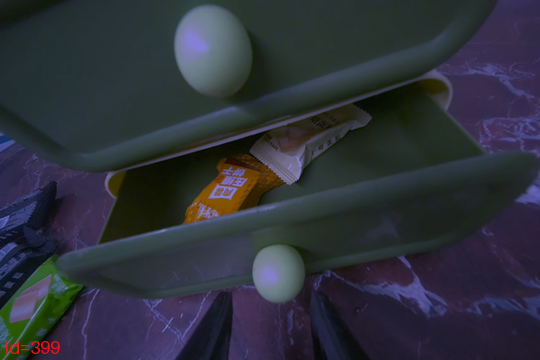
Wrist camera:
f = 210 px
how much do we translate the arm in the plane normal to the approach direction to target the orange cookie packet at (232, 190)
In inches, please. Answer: left: 1.0 / up: 0.8
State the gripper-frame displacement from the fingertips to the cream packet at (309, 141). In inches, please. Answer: right: 1.1 / up: 1.8 / forward: 3.4
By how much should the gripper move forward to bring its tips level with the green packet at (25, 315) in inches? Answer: 1.1
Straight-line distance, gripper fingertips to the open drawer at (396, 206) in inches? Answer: 2.6
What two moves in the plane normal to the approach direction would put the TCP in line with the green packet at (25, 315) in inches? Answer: left: 6.8 / down: 2.2
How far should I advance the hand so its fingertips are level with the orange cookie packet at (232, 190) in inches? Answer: 2.5
